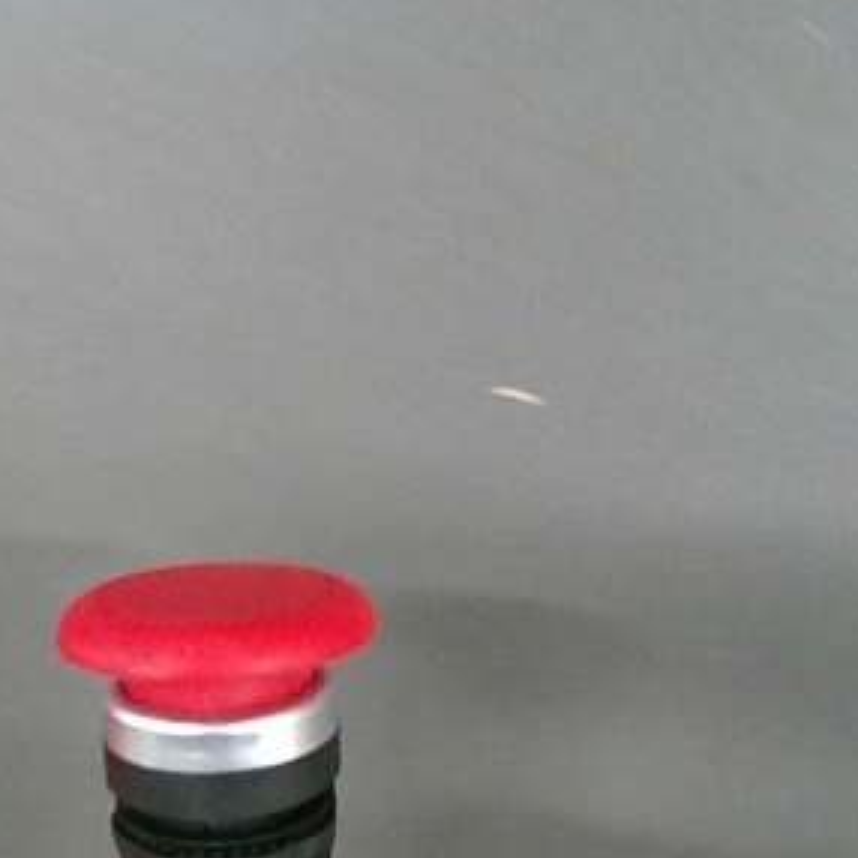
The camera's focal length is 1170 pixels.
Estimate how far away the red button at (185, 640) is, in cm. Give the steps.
Physical size: about 3.9 cm
Edges: (58, 640), (367, 640)
Size in pixels = 367 - 58 = 309 px
Depth = focal length * physical size / size in pixels = 1170 * 3.9 / 309 = 14.8 cm
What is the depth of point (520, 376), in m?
0.22
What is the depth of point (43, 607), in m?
0.23
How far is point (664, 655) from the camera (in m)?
0.23
